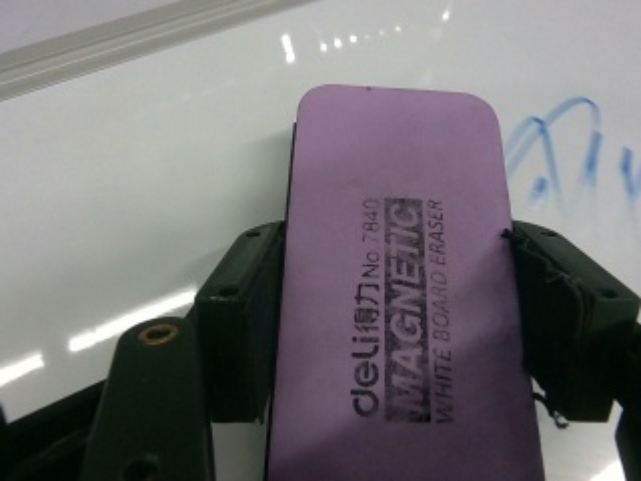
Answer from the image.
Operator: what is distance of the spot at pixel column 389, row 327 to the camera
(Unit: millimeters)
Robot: 80 millimeters
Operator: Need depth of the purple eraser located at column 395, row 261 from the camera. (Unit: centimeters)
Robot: 8.5 centimeters
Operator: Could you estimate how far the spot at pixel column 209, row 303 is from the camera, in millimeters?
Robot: 68 millimeters
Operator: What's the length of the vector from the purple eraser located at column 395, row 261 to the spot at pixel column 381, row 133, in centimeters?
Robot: 3.0 centimeters
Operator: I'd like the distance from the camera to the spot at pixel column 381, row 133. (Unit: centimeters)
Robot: 9.6 centimeters
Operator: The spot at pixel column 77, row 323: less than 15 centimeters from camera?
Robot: yes
